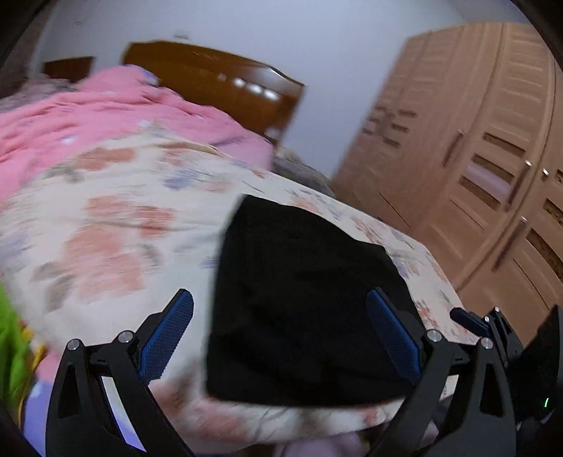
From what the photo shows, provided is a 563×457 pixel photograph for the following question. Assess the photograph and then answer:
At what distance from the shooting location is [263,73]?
141.4 centimetres

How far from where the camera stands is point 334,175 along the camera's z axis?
6.431ft

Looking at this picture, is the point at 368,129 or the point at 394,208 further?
the point at 368,129

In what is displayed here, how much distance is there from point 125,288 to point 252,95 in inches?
67.73

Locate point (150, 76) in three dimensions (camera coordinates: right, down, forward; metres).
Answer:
(-1.000, -1.209, 1.134)

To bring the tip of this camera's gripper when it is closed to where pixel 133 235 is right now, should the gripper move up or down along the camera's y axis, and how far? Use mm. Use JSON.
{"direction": "up", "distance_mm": 31}

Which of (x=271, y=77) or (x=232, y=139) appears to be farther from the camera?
(x=271, y=77)

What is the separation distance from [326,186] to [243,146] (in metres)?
0.75

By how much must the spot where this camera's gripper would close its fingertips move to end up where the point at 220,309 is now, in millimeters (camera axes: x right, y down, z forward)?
(-57, 39, 66)

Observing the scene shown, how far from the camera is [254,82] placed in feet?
4.69

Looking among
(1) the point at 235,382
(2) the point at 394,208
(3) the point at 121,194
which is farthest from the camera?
(2) the point at 394,208

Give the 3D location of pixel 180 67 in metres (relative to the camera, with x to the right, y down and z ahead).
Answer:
(-0.822, -1.381, 1.284)

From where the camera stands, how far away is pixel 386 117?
1325 millimetres

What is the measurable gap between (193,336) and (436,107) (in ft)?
4.64

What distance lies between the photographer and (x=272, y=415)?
14.9 cm

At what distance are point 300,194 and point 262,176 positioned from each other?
4.35 inches

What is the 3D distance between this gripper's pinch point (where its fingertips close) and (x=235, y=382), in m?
0.10

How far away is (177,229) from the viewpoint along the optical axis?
0.902 ft

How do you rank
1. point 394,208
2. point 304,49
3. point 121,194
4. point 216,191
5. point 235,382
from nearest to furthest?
point 235,382
point 121,194
point 216,191
point 394,208
point 304,49

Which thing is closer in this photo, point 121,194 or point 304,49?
point 121,194

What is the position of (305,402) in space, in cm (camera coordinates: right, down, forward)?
(2.5, 15.9, 15.7)

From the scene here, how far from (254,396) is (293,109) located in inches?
72.20

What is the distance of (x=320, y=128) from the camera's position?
173.8 cm

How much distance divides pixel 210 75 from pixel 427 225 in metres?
1.81

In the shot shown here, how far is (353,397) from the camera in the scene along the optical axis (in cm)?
16.8

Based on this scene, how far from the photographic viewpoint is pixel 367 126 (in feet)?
5.19

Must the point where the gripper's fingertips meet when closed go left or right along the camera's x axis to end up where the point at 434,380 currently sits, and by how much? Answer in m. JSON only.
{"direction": "right", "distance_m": 0.046}
